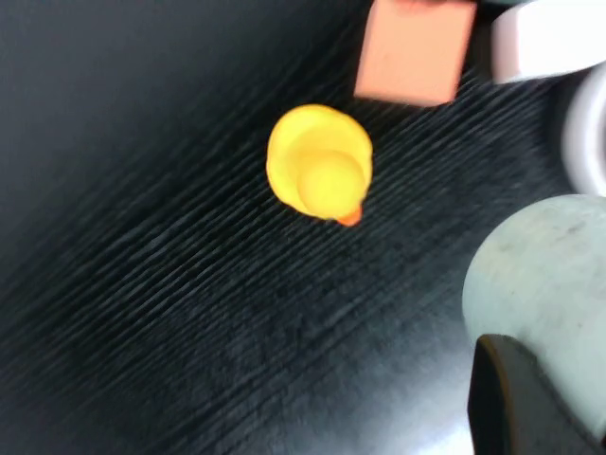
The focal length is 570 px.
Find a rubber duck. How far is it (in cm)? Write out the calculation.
Pixel: (318, 147)
Edges: (268, 147), (371, 175)
Span in the image = sqrt((371 - 268)^2 + (175 - 147)^2) = 107 px
True span ≈ 5.1 cm
Depth = focal length * true span / span in the image = 570 * 5.1 / 107 = 27.2 cm
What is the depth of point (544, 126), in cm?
28.6
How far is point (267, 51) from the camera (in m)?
0.274
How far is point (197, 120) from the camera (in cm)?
27.7
